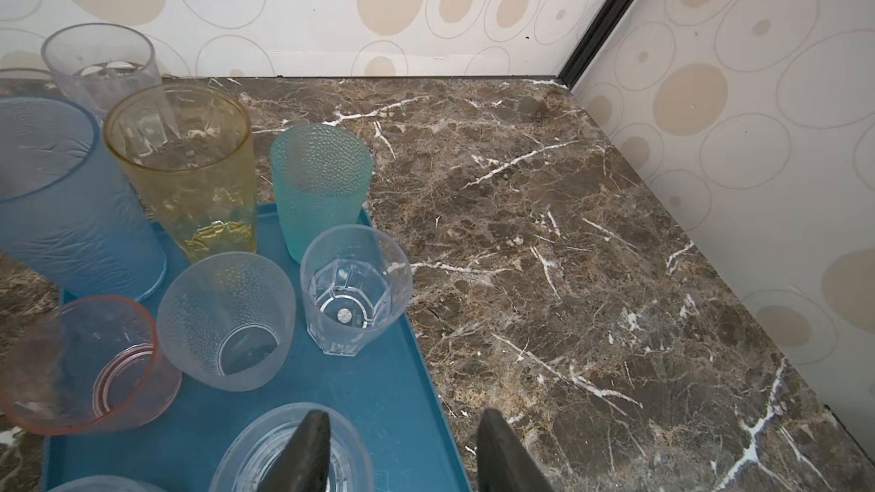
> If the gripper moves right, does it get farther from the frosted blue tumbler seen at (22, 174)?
yes
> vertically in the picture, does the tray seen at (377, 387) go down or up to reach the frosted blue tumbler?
up
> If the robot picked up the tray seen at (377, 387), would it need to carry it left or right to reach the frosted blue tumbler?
left
